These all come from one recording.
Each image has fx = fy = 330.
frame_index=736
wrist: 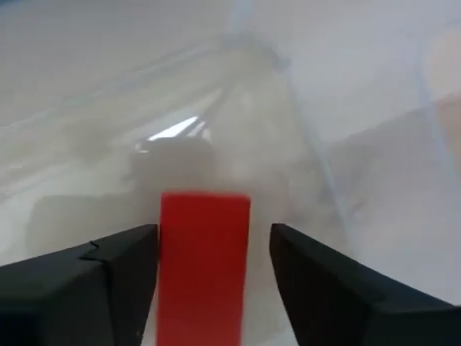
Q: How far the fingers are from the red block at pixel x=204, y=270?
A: approx. 0.013 m
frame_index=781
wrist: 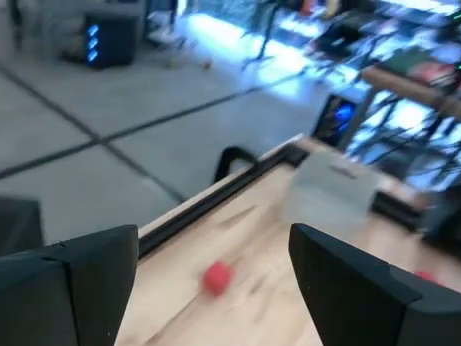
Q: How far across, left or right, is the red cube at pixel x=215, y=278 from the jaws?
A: right 0.030 m
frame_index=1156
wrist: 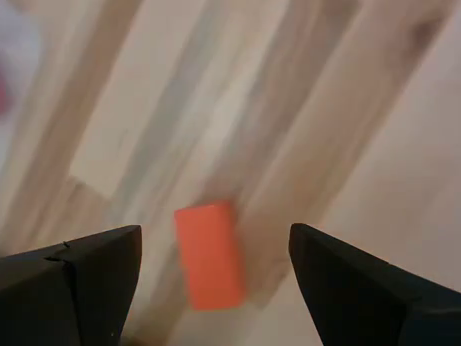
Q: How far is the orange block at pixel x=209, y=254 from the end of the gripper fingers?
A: approx. 0.090 m
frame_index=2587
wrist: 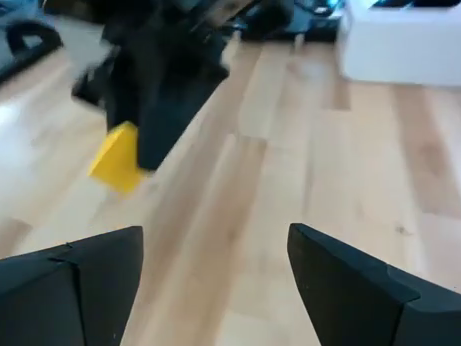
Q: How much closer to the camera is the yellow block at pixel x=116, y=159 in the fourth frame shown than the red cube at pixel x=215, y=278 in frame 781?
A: 0.243 m
